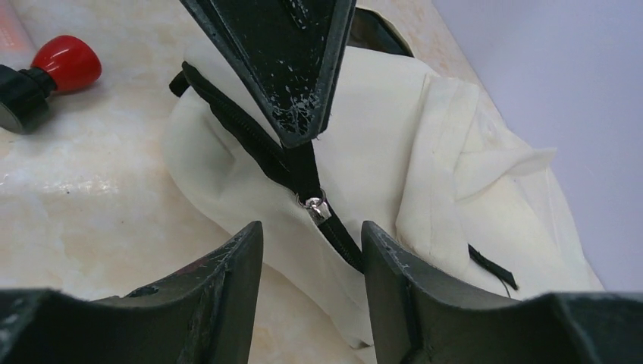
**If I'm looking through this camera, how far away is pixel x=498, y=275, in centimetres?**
Maybe 20.0 centimetres.

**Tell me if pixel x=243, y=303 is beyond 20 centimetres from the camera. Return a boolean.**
False

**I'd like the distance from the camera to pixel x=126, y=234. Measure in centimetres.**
About 23.0 centimetres from the camera.

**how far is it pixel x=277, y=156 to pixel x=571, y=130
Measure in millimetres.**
Roughly 540 millimetres in a straight line.

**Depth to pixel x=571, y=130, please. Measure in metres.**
The camera is 0.501 metres from pixel x=571, y=130.

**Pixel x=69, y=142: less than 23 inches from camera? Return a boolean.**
True

